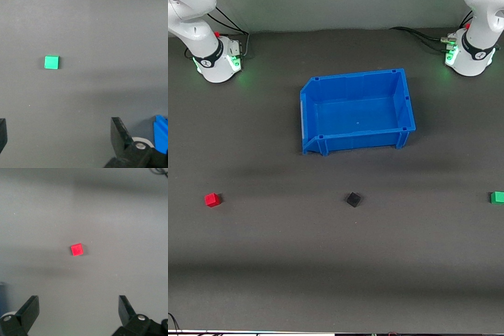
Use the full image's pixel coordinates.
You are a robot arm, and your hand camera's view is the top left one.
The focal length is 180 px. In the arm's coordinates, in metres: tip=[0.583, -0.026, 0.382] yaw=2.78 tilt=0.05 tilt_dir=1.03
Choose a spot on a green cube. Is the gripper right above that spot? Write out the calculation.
Green cube: pixel (51, 62)
Spot straight below the gripper: (68, 65)
Gap right in the picture ≈ -0.049 m
Gap up in the picture ≈ 0.014 m
Picture right, in the arm's axes = (cos(yaw), sin(yaw)) = (cos(2.78), sin(2.78)) = (-0.935, 0.354)
Picture up, in the arm's axes = (-sin(yaw), cos(yaw)) = (-0.354, -0.935)
Move = gap right × picture right + gap up × picture up = -0.049 × (-0.935, 0.354) + 0.014 × (-0.354, -0.935) = (0.041, -0.030) m
Goal = tip + move = (0.583, -0.026) + (0.041, -0.030) = (0.624, -0.056) m
Length of the move = √(0.041² + (-0.030)²) = 0.051 m
Lined up (within 0.02 m)? 0.051 ≥ 0.02, so no
